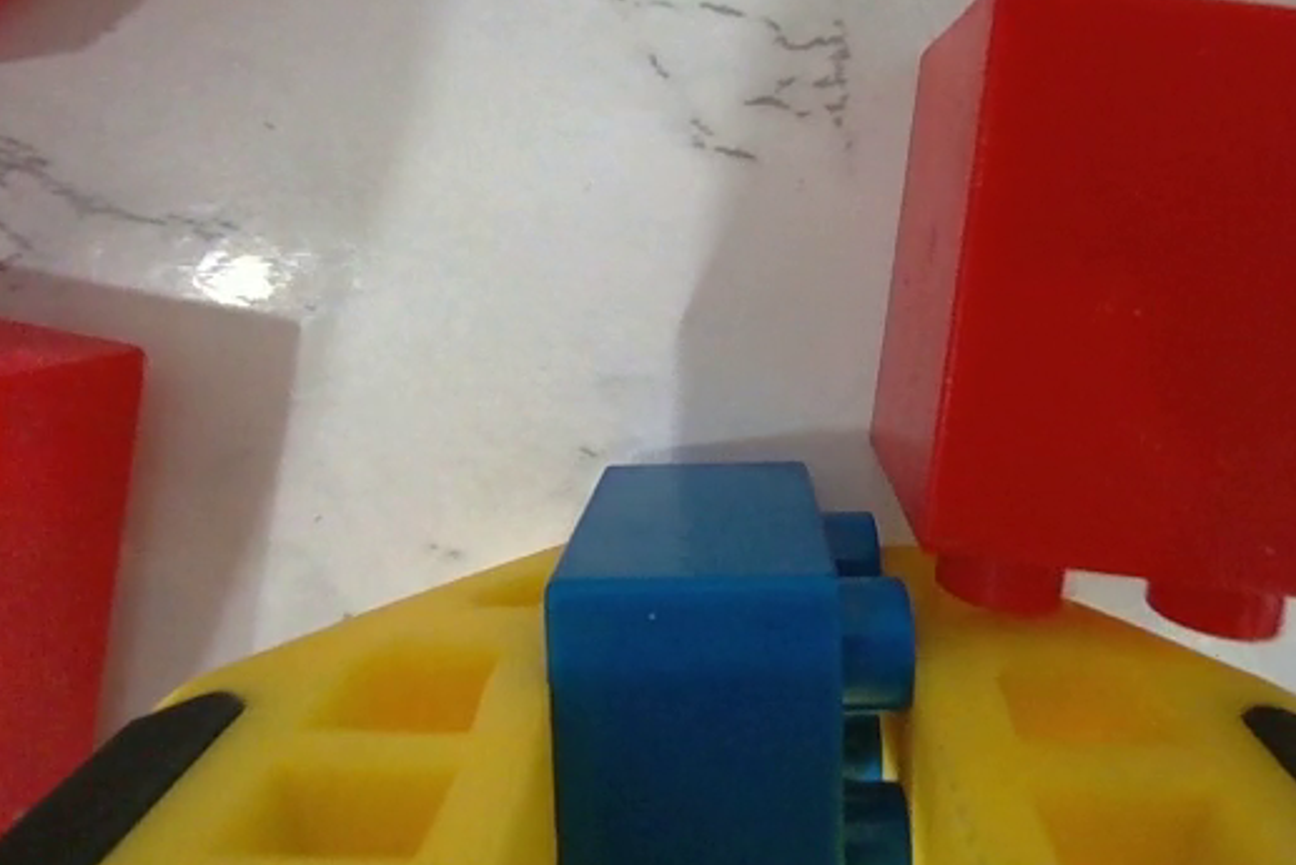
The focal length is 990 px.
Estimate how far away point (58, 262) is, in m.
0.10
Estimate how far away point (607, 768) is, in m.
0.07
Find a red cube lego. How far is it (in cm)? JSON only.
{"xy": [1174, 284], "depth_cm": 6.3}
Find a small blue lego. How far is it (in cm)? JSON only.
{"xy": [698, 658], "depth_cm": 6.4}
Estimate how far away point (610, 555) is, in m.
0.07
